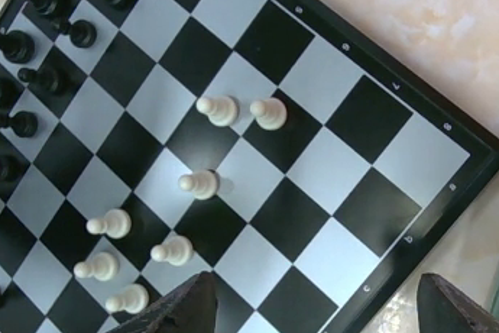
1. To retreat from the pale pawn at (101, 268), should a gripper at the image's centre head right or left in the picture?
right
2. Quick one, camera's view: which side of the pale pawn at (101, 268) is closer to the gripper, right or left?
right
